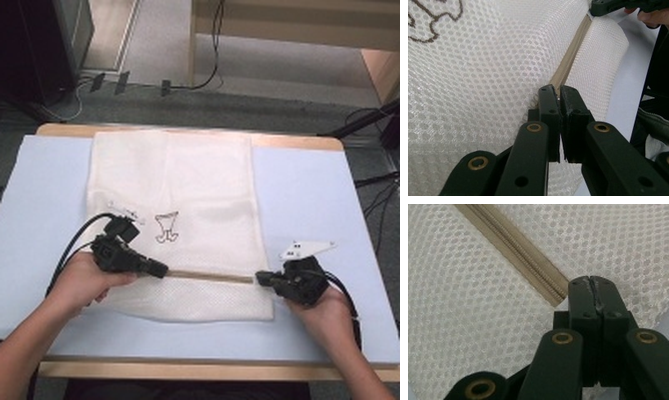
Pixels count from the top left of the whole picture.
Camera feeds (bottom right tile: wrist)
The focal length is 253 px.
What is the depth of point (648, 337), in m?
0.070
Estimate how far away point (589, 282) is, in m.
0.095
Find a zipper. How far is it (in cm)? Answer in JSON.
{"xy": [491, 226], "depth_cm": 12.1}
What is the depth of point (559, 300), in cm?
9.9
